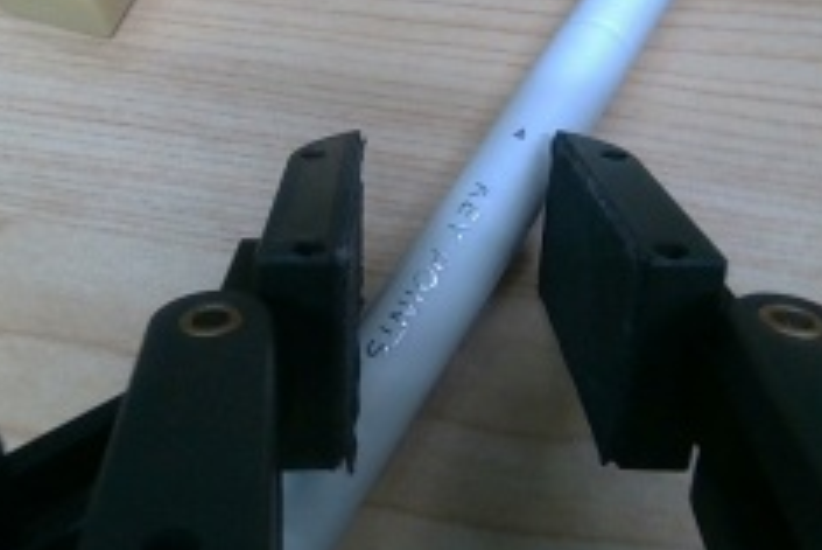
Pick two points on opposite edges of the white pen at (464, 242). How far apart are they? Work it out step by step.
Physical size ≈ 1.2 cm
Edges: (429, 221), (503, 267)
Apparent size = √((503 − 429)² + (267 − 221)²) = 87 px
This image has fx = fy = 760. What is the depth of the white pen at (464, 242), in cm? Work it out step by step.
Depth = focal length × physical size / apparent size = 760 × 1.2 / 87 = 10.5 cm
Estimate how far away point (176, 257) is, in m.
0.11
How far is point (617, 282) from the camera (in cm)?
7.4
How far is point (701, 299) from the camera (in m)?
0.07
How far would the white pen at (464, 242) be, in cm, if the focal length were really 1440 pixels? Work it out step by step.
Depth = focal length × physical size / apparent size = 1440 × 1.2 / 87 = 19.9 cm
